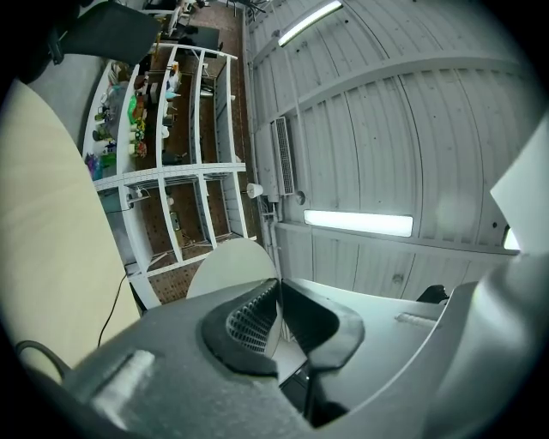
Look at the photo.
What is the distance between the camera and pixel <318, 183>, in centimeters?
around 175.9 cm
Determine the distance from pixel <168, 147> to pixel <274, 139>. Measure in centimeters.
around 158.6 cm
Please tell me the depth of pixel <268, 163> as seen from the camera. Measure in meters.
around 2.001 m
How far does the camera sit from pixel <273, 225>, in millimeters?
around 2206 mm
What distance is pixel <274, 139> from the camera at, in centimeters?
around 187.9 cm
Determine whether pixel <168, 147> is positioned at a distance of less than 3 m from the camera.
yes
